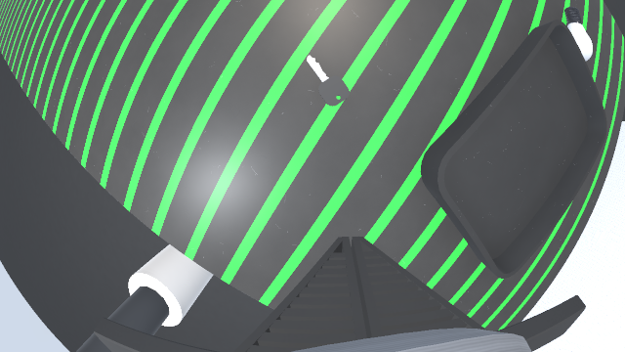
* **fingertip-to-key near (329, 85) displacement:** left 0.1 cm; up 4.2 cm; forward 16.1 cm
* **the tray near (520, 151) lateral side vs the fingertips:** right
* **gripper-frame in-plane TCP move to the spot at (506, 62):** right 20.1 cm; up 9.0 cm
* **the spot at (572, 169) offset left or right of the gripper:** right 33.4 cm
